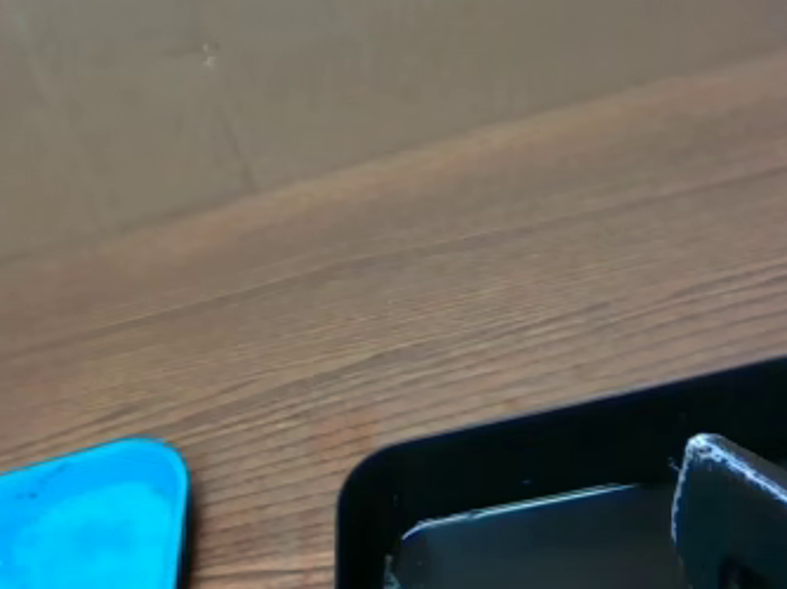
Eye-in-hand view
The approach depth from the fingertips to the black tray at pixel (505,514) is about 142 millimetres.
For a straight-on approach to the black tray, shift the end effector 75 millimetres to the right and 160 millimetres down.
